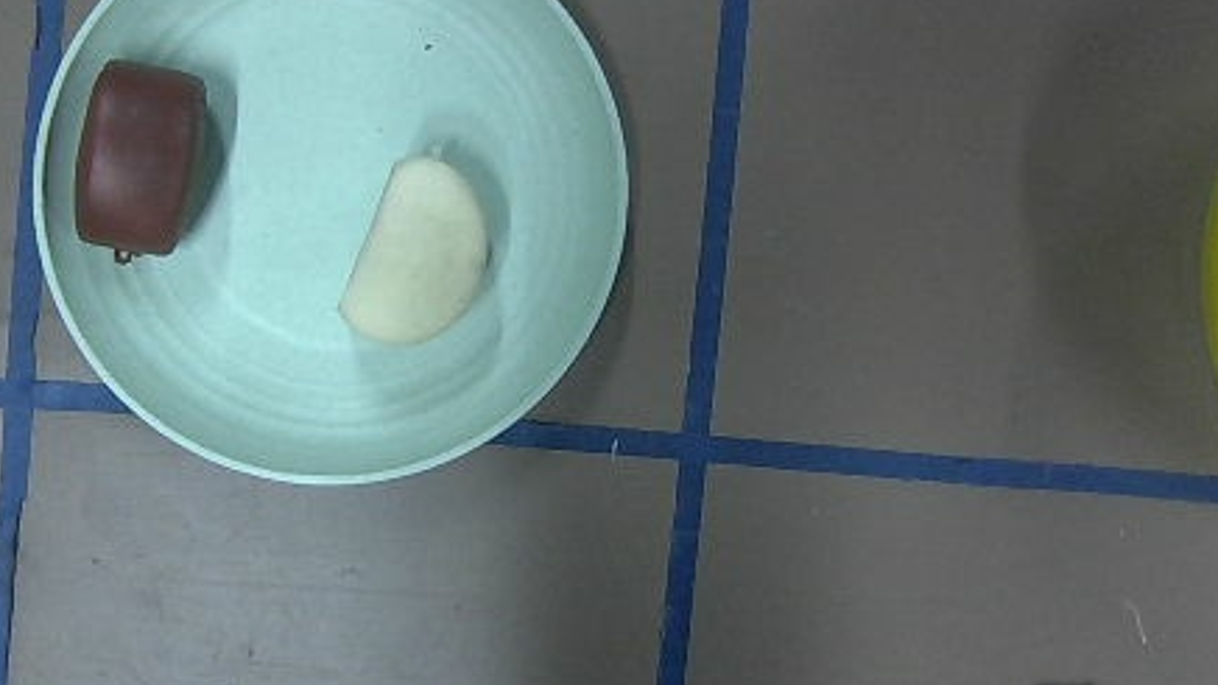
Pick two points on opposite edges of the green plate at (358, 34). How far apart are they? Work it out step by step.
True size ~ 20.0 cm
Opposite edges: (34, 188), (627, 188)
Apparent size = 627 - 34 = 593 px
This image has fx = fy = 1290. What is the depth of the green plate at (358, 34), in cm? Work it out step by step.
Depth = focal length * true size / apparent size = 1290 * 20.0 / 593 = 43.5 cm
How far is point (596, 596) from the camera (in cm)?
46.9
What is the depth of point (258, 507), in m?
0.464
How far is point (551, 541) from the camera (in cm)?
46.8
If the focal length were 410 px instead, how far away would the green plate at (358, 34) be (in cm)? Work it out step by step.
Depth = focal length * true size / apparent size = 410 * 20.0 / 593 = 13.8 cm
